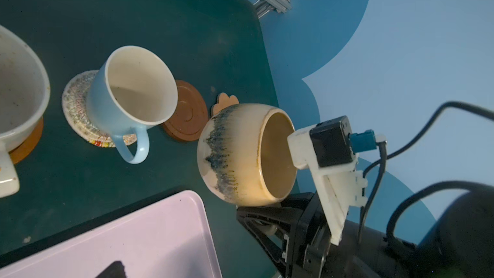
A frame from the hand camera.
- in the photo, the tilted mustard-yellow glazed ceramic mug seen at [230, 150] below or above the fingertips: above
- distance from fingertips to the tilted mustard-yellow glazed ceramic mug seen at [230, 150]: 10.8 cm
